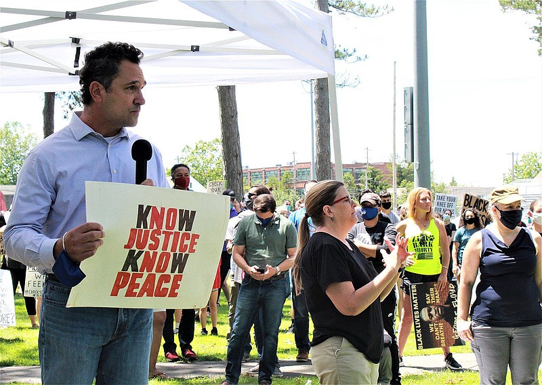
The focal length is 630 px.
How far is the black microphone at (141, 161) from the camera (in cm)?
259.0
